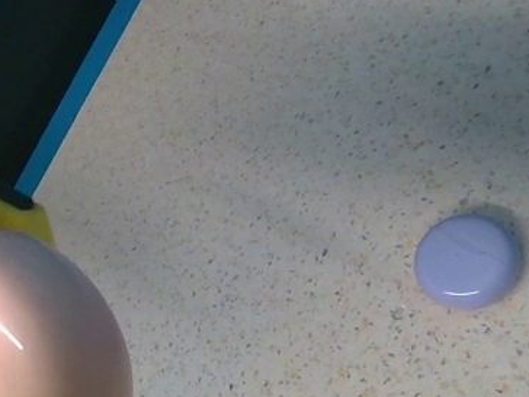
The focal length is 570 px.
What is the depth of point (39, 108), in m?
0.709
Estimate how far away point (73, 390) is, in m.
0.090
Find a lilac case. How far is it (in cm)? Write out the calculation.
Position in the image: (468, 259)
Endpoints: (469, 213), (469, 309)
Span in the image = 309 - 213 = 96 px
Real span ≈ 4.9 cm
Depth = focal length × real span / span in the image = 570 × 4.9 / 96 = 29.1 cm
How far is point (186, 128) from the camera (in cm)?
50.5
